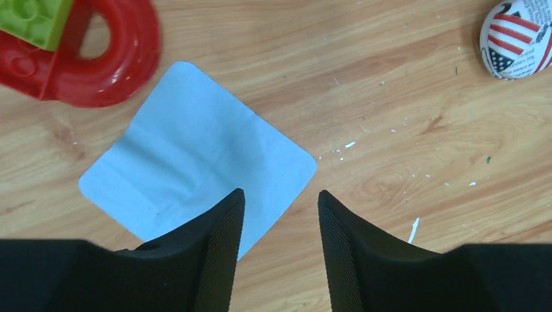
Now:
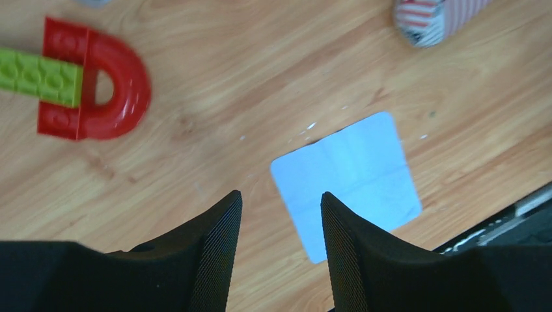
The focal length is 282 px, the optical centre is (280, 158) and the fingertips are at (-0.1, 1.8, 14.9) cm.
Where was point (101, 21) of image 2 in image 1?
out of view
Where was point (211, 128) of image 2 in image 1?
[229, 121]
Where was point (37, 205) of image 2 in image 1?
out of view
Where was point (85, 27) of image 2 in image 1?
out of view
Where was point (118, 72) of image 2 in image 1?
[120, 20]
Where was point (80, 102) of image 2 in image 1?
[57, 47]
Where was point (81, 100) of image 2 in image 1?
[59, 45]
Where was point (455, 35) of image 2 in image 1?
[540, 73]
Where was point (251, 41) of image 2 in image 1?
[303, 23]
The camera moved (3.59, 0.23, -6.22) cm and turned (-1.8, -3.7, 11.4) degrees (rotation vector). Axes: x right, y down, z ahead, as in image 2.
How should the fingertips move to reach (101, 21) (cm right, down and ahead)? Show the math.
Match in image 1: out of view, so can't triangulate
Depth by eye ≈ 24.2 cm
Right of the camera ≈ -15.6 cm
Down from the camera ≈ -12.0 cm
Offset = (right, down, depth) - fingertips = (-15.6, -12.0, 24.2) - (-0.1, 1.8, 14.9) = (-15.5, -13.8, 9.3) cm
Between the fingers? no
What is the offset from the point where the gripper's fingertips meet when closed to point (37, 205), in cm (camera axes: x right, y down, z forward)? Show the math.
Match in image 1: out of view, so can't triangulate
Depth by eye ≈ 27.2 cm
Right of the camera ≈ -23.9 cm
Down from the camera ≈ 4.5 cm
Offset = (right, down, depth) - fingertips = (-23.9, 4.5, 27.2) - (-0.1, 1.8, 14.9) = (-23.8, 2.7, 12.3) cm
Between the fingers? no
